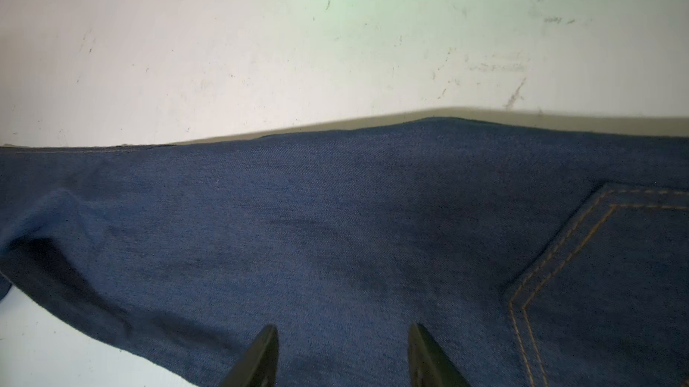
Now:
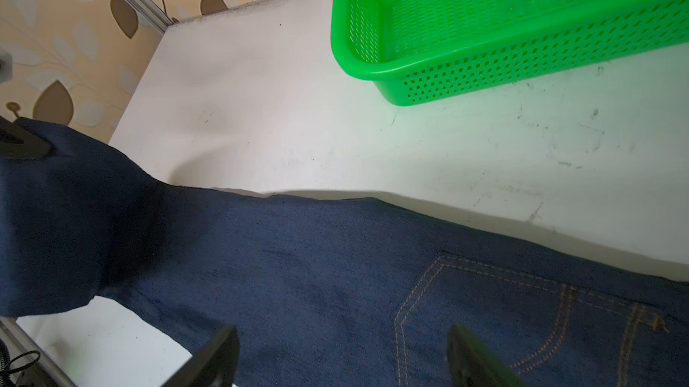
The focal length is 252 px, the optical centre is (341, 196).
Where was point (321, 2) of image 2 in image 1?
out of view
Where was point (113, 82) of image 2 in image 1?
out of view
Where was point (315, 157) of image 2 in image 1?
[234, 73]
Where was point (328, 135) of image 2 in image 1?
[247, 39]
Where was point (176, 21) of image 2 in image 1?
out of view
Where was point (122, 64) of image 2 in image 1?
out of view
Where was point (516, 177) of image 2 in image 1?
[490, 51]
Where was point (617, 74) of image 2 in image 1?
out of view
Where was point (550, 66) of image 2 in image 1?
out of view
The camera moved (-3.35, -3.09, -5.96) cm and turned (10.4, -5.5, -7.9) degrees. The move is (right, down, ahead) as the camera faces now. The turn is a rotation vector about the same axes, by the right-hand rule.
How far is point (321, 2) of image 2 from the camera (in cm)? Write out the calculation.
In image 1: out of view, so can't triangulate
Estimated depth ≈ 44.3 cm
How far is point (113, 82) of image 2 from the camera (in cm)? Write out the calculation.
In image 1: out of view, so can't triangulate
Estimated depth ≈ 63.4 cm
